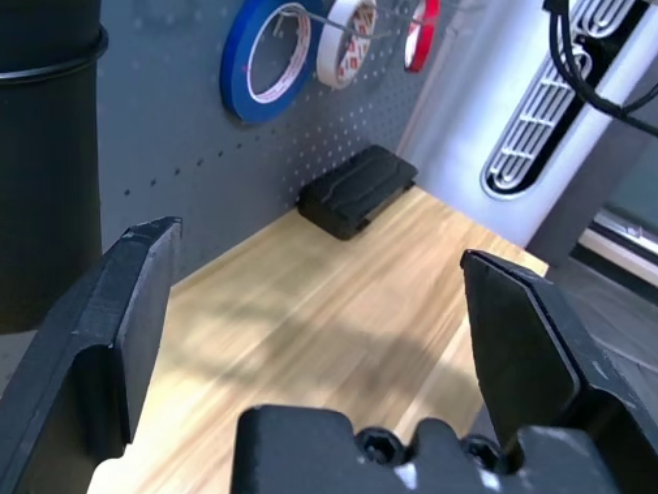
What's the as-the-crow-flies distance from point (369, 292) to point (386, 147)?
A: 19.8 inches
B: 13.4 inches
B
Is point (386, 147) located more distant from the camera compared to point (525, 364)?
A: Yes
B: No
A
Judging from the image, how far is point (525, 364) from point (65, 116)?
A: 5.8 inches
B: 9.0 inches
A
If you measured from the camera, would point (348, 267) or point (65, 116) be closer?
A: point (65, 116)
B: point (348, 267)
A
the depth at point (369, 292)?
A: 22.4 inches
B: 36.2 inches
A
